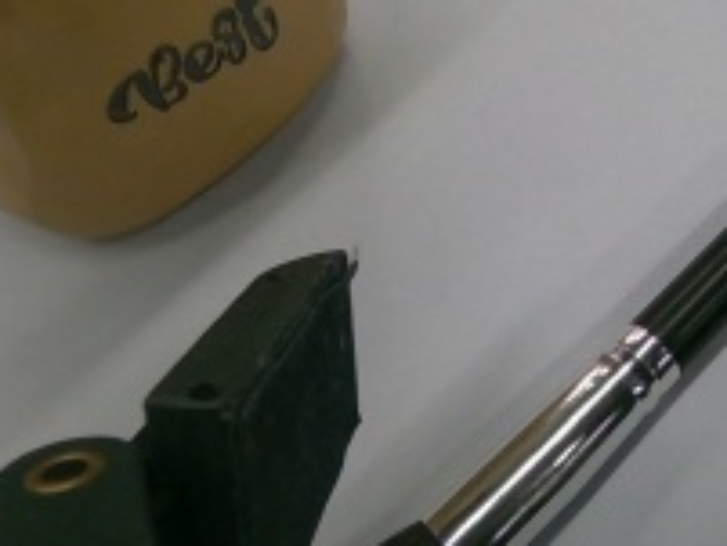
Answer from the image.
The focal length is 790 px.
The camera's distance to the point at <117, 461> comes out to seventy-one millimetres.
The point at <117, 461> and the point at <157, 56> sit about seventy-nine millimetres from each other.
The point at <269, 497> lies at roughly seventy-six millimetres from the camera.
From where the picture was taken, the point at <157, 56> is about one hundred thirty-two millimetres away.
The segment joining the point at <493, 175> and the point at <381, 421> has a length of fifty-three millimetres.
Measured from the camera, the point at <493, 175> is one hundred fifty-three millimetres away.
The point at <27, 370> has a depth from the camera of one hundred fifty-seven millimetres.
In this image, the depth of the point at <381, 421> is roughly one hundred thirty-seven millimetres.
